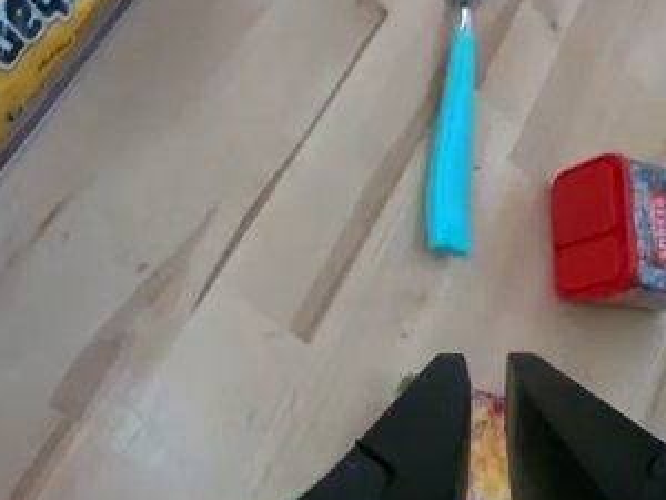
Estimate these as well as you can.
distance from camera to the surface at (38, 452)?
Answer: Roughly 9.2 inches.
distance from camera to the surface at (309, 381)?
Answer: Roughly 10.9 inches.
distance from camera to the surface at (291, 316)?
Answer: Roughly 11.0 inches.
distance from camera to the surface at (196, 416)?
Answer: Roughly 10.1 inches.
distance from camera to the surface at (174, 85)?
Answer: Roughly 11.0 inches.
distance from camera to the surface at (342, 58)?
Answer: Roughly 12.5 inches.
